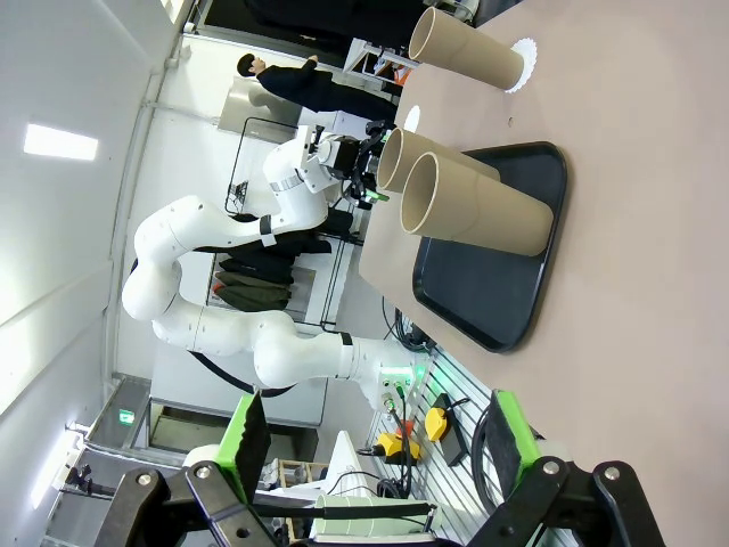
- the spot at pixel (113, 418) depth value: 4.06 meters
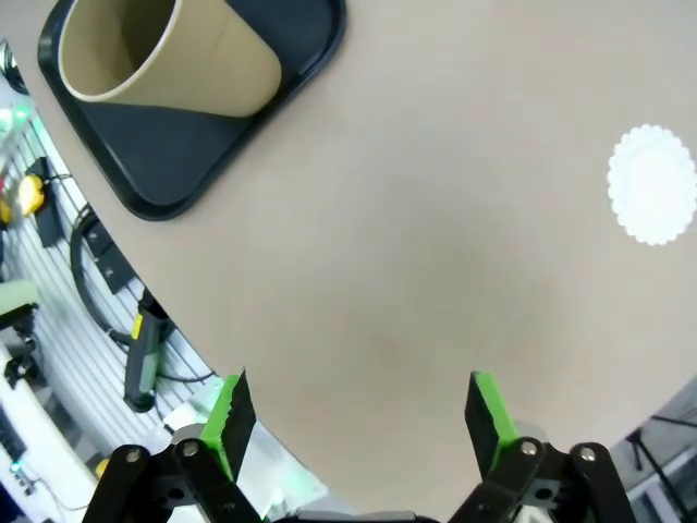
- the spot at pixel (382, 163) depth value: 0.29 meters
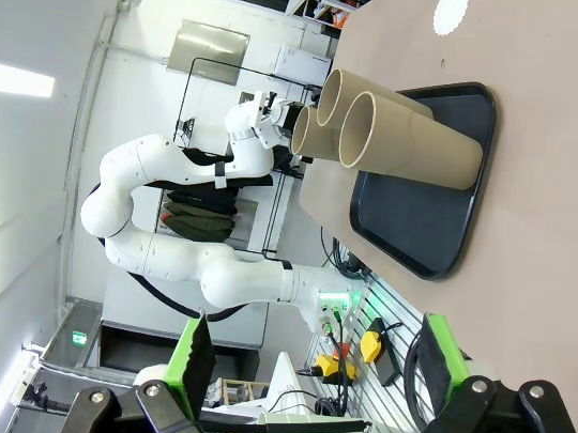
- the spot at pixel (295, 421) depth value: 0.64 meters
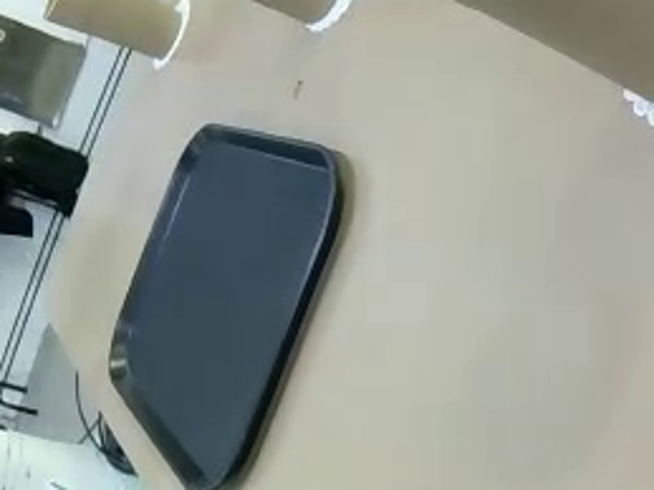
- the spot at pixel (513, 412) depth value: 0.42 meters
